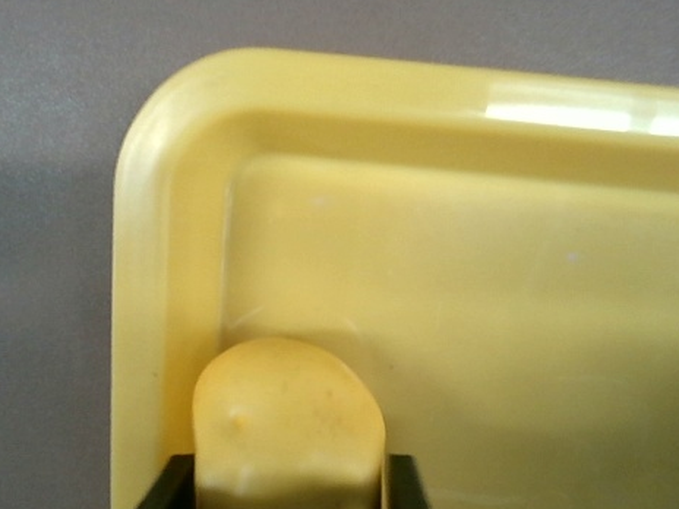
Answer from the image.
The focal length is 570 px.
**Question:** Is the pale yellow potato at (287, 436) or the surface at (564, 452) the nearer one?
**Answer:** the pale yellow potato at (287, 436)

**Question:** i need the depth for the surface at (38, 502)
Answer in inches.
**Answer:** roughly 7 in

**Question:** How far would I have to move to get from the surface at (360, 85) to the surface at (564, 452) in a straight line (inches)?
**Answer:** roughly 5 in

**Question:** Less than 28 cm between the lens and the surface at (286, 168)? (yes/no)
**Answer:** yes

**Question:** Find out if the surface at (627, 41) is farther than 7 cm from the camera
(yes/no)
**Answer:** yes

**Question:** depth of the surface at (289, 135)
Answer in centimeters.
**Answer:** roughly 17 cm

